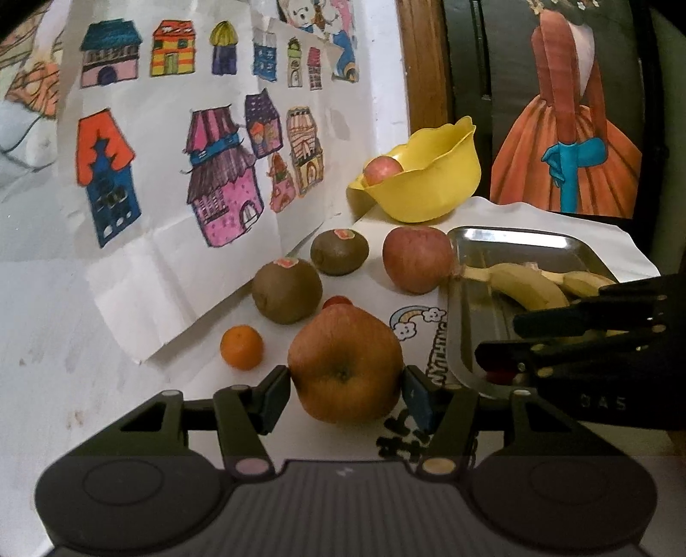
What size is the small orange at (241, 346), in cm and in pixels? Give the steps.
True size: about 3.3 cm
Endpoints: (241, 325), (241, 370)
Size in pixels = 370 - 325 = 45 px
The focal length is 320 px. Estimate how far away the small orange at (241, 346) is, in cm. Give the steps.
Depth = focal length * true size / size in pixels = 320 * 3.3 / 45 = 23.5 cm
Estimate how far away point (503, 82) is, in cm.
61.2
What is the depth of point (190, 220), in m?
0.206
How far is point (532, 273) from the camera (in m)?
0.252
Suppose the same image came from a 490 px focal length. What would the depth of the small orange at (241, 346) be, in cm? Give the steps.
Depth = focal length * true size / size in pixels = 490 * 3.3 / 45 = 35.9 cm
